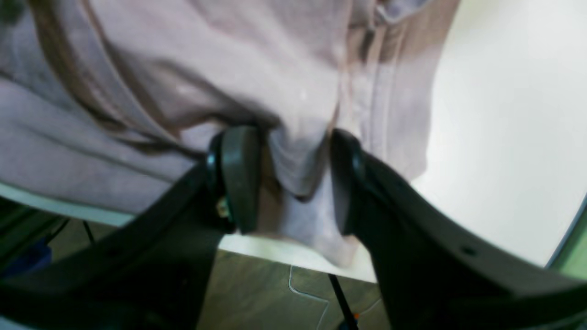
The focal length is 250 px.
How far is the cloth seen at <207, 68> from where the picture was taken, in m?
0.09 m
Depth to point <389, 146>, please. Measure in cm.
12 cm
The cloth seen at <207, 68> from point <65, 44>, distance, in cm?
5 cm
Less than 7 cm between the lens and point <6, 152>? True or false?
false
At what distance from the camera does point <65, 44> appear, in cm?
9 cm
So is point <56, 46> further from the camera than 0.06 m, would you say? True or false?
true
